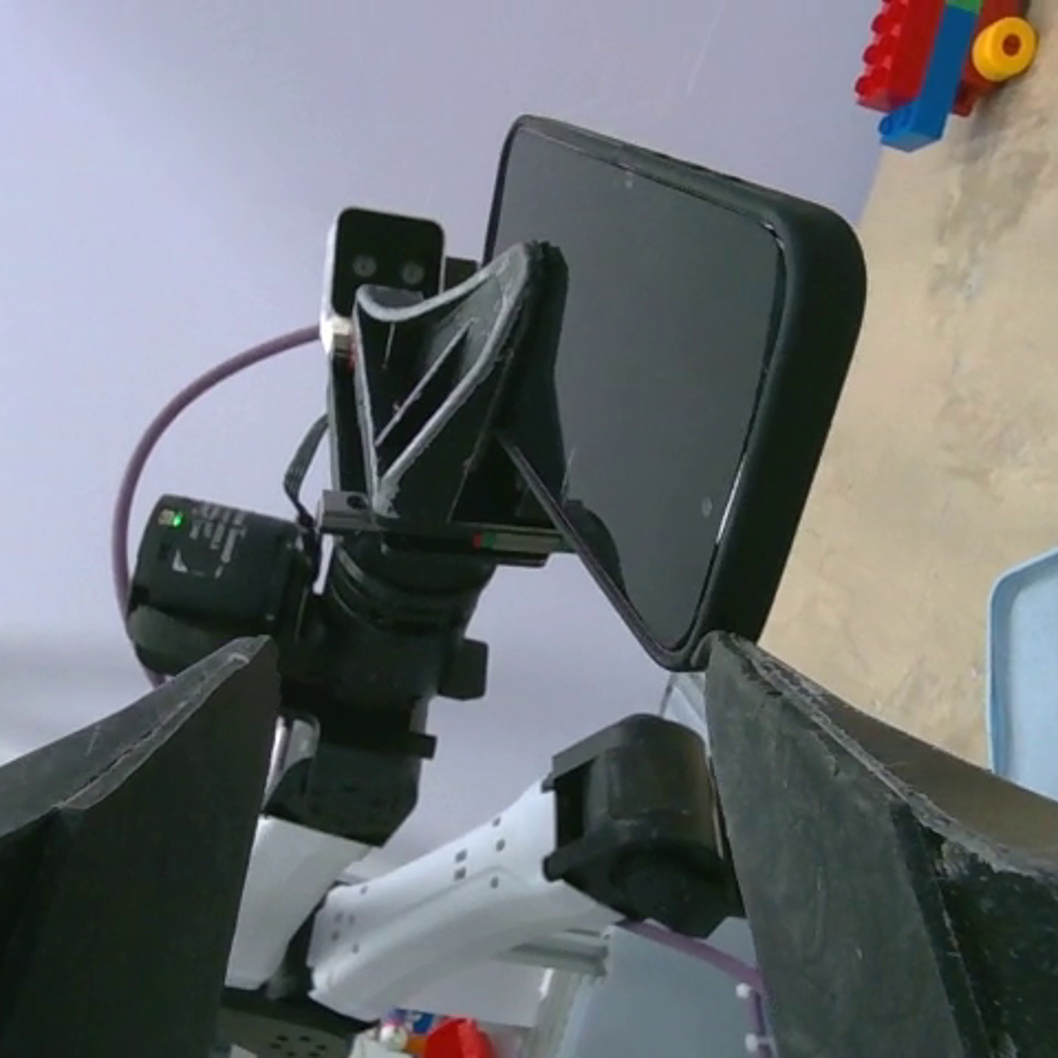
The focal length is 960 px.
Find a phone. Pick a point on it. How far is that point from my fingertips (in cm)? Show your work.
Where the fingertips would meet: pixel (481, 712), depth ≈ 14.8 cm
Phone: pixel (660, 430), depth ≈ 16.6 cm
Ahead = object depth - fingertip depth = 16.6 - 14.8 = 1.8 cm
Right of the fingertips ≈ 3.1 cm
Down from the fingertips ≈ -4.5 cm
Total distance = √(ahead² + right² + down²) = √(1.8² + 3.1² + (-4.5)²) = 5.8 cm
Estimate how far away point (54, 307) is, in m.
0.723
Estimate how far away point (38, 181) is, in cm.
69.1
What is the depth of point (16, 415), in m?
0.754
